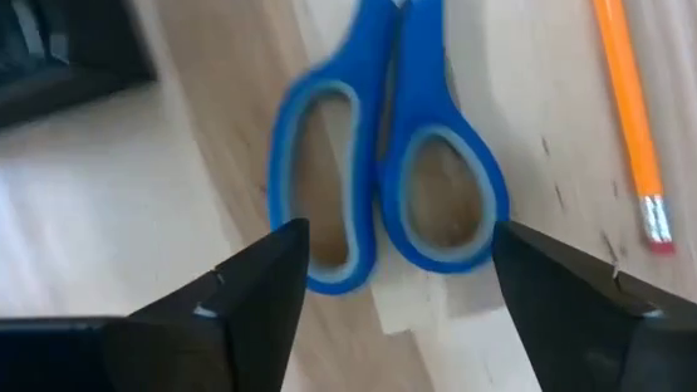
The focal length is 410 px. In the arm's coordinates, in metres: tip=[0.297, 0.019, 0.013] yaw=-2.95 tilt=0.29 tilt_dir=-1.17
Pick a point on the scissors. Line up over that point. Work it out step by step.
Scissors: at (383, 166)
Where the gripper would land: (409, 225)
Offset right in the picture ≈ -0.009 m
Offset up in the picture ≈ 0.019 m
Picture right, in the arm's axes = (cos(yaw), sin(yaw)) = (cos(-2.95), sin(-2.95)) = (-0.982, -0.190)
Picture up, in the arm's axes = (-sin(yaw), cos(yaw)) = (0.190, -0.982)
Move = offset right × picture right + offset up × picture up = -0.009 × (-0.982, -0.190) + 0.019 × (0.190, -0.982) = (0.012, -0.017) m
Target = tip + move = (0.297, 0.019) + (0.012, -0.017) = (0.309, 0.002) m
Length of the move = √(0.012² + (-0.017)²) = 0.021 m
Lined up already (within 0.02 m)? 0.021 ≥ 0.02, so no
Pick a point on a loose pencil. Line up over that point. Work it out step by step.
Loose pencil: at (622, 83)
Where the gripper would land: (409, 225)
Offset right in the picture ≈ 0.066 m
Offset up in the picture ≈ 0.044 m
Picture right, in the arm's axes = (cos(yaw), sin(yaw)) = (cos(-2.95), sin(-2.95)) = (-0.982, -0.190)
Picture up, in the arm's axes = (-sin(yaw), cos(yaw)) = (0.190, -0.982)
Move = offset right × picture right + offset up × picture up = 0.066 × (-0.982, -0.190) + 0.044 × (0.190, -0.982) = (-0.056, -0.056) m
Target = tip + move = (0.297, 0.019) + (-0.056, -0.056) = (0.241, -0.037) m
Length of the move = √((-0.056)² + (-0.056)²) = 0.079 m
Lined up already (within 0.02 m)? 0.079 ≥ 0.02, so no
